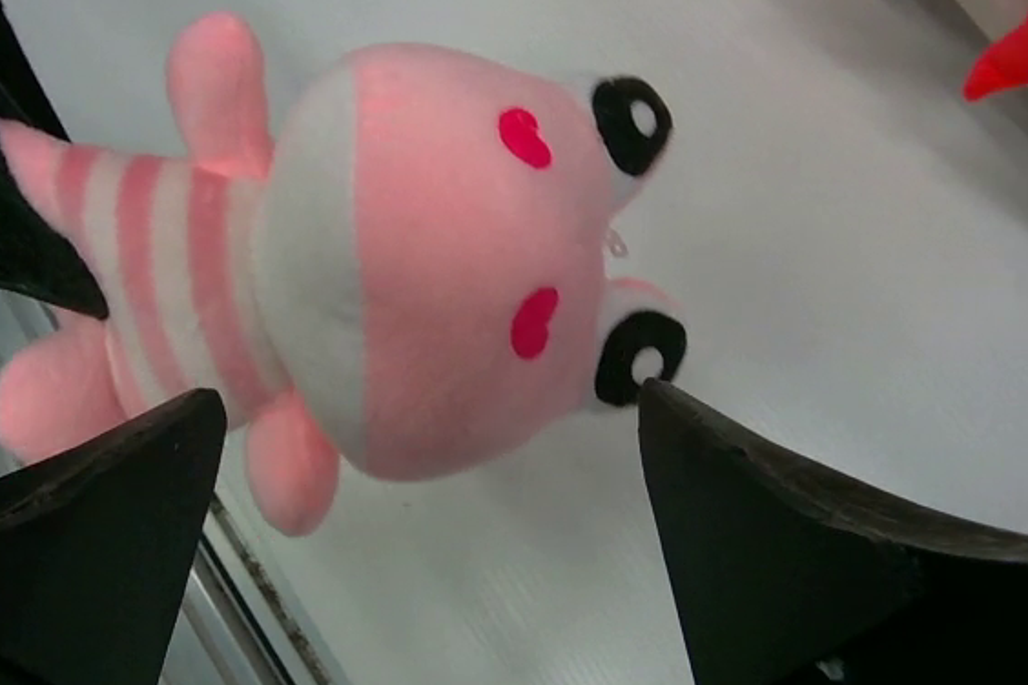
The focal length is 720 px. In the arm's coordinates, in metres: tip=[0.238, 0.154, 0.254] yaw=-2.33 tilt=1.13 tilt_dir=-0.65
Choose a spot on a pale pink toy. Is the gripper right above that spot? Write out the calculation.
Pale pink toy: pixel (387, 292)
Spot straight below the gripper: (450, 410)
Offset right in the picture ≈ -0.009 m
Offset up in the picture ≈ 0.024 m
Picture right, in the arm's axes = (cos(yaw), sin(yaw)) = (cos(-2.33), sin(-2.33)) = (-0.688, -0.725)
Picture up, in the arm's axes = (-sin(yaw), cos(yaw)) = (0.725, -0.688)
Move = offset right × picture right + offset up × picture up = -0.009 × (-0.688, -0.725) + 0.024 × (0.725, -0.688) = (0.024, -0.010) m
Target = tip + move = (0.238, 0.154) + (0.024, -0.010) = (0.262, 0.144) m
Distance to move = √(0.024² + (-0.010)²) = 0.026 m
Lined up (within 0.02 m)? 0.026 ≥ 0.02, so no
